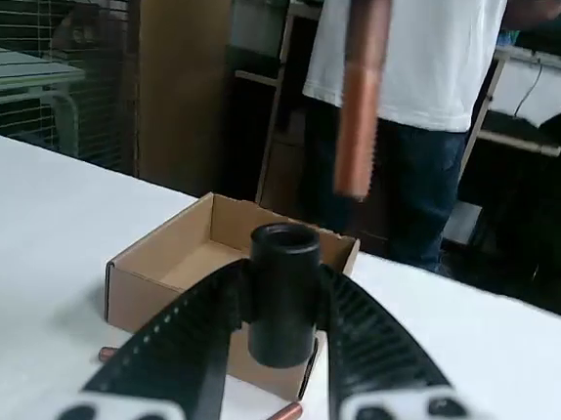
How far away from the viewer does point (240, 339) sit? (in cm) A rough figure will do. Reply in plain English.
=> 30 cm from the camera.
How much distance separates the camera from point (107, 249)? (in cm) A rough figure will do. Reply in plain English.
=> Point (107, 249) sits about 41 cm away.
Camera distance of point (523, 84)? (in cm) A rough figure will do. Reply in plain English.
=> Roughly 178 cm from the viewpoint.
